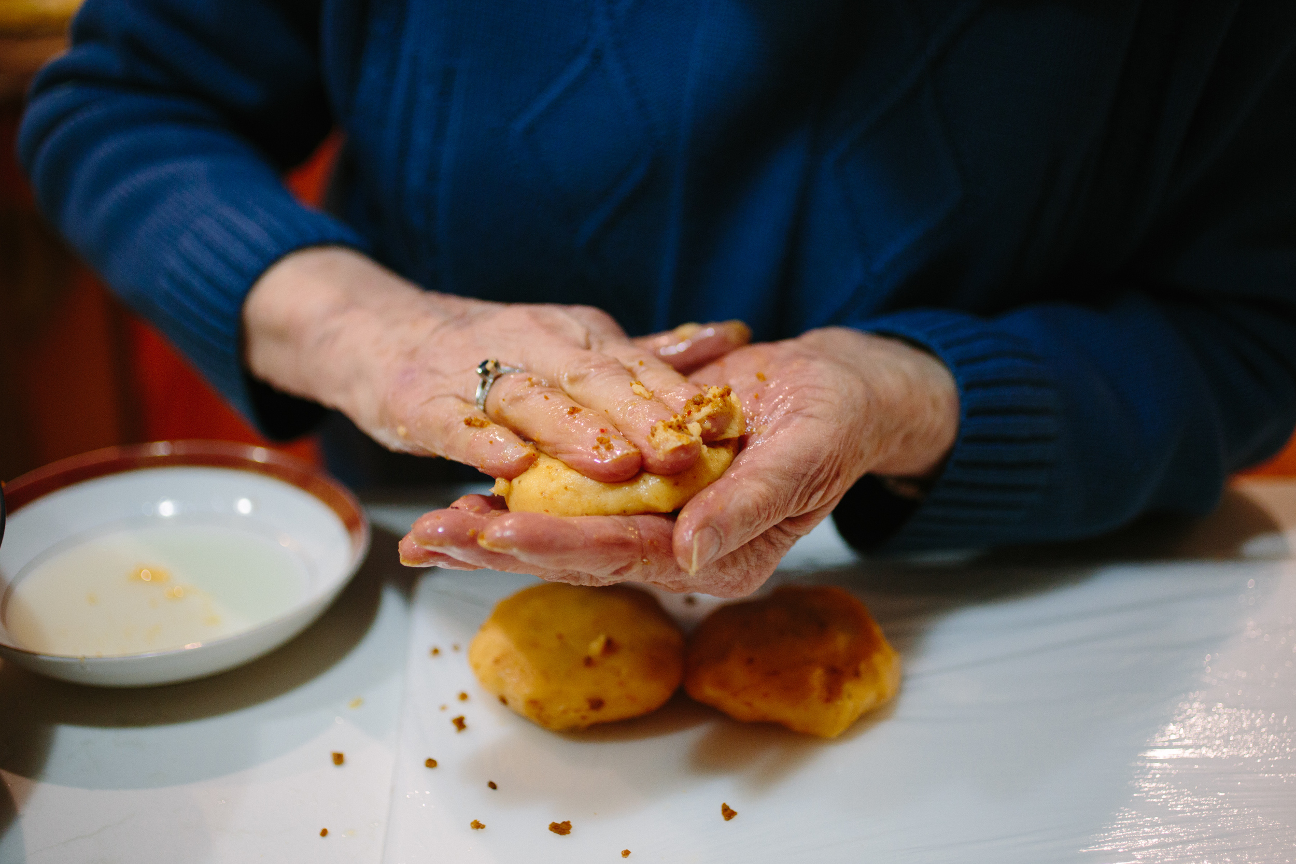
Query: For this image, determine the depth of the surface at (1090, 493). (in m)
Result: 0.443 m
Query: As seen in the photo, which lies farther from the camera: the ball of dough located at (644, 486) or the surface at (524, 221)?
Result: The surface at (524, 221)
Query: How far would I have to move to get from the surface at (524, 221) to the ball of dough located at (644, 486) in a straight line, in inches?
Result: 6.8 in
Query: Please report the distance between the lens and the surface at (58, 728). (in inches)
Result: 14.4 in
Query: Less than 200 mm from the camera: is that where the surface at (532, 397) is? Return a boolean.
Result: False
